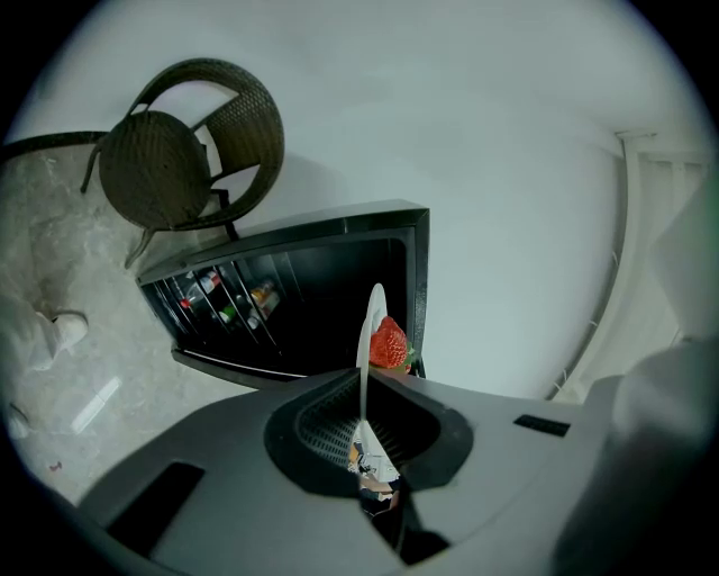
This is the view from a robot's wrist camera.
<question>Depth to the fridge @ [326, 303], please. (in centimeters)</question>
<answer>62.1</answer>
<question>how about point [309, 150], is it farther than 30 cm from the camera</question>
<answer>yes</answer>
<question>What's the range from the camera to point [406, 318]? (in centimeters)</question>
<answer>27.5</answer>
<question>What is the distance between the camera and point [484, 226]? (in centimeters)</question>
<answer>66.0</answer>
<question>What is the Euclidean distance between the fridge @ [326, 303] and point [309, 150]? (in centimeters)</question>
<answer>68.0</answer>
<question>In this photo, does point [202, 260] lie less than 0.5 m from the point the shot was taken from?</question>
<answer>yes</answer>
